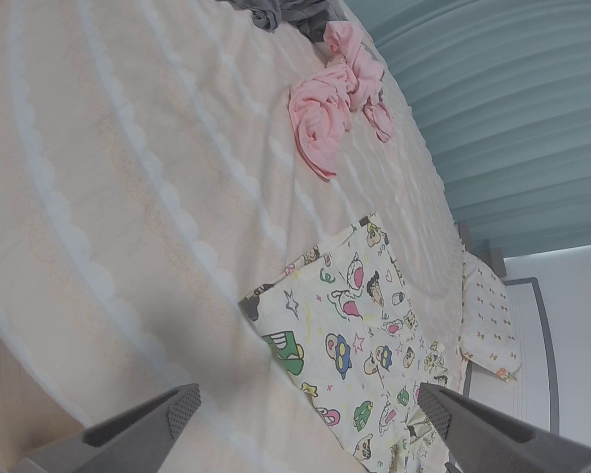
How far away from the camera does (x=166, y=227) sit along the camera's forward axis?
6.61 inches

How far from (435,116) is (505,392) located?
153.9cm

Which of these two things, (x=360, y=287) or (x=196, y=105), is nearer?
(x=196, y=105)

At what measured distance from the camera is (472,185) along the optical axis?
50.83 inches

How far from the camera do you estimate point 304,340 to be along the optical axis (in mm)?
190

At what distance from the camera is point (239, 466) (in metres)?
0.140

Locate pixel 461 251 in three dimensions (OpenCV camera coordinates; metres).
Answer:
(0.916, 0.058, 1.113)

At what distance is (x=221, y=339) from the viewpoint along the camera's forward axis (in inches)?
6.69

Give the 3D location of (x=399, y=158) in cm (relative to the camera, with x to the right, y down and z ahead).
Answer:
(29.0, -22.9, 61.9)

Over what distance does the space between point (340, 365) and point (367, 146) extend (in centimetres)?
43.3

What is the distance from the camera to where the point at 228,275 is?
0.629 ft

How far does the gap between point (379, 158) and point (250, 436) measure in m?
0.554

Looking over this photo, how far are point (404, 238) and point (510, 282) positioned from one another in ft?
4.470

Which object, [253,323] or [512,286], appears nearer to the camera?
[253,323]

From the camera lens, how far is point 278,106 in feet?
0.982

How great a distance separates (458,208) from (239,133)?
1741mm

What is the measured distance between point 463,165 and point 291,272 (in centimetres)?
156.6

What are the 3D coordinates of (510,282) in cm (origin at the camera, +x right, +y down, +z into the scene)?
(140.6, 24.8, 114.1)

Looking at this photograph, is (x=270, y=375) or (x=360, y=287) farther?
(x=360, y=287)

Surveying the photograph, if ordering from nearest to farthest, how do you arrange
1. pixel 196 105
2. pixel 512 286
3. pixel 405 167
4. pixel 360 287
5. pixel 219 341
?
pixel 219 341, pixel 196 105, pixel 360 287, pixel 405 167, pixel 512 286

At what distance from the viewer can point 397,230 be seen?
47.2cm

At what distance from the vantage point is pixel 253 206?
0.755 ft

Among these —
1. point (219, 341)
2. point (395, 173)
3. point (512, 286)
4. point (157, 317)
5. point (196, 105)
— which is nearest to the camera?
point (157, 317)
